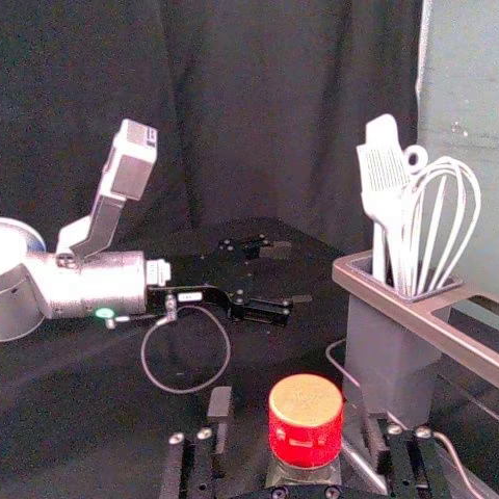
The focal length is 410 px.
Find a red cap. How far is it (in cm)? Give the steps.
Position in the image: (304, 402)
Endpoints: (269, 421), (342, 421)
Span in the image = 342 - 269 = 73 px
Physical span ≈ 2.8 cm
Distance = focal length * physical span / span in the image = 410 * 2.8 / 73 = 15.7 cm
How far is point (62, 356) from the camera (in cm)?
45.6
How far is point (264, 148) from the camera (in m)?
0.825
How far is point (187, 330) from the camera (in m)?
0.497
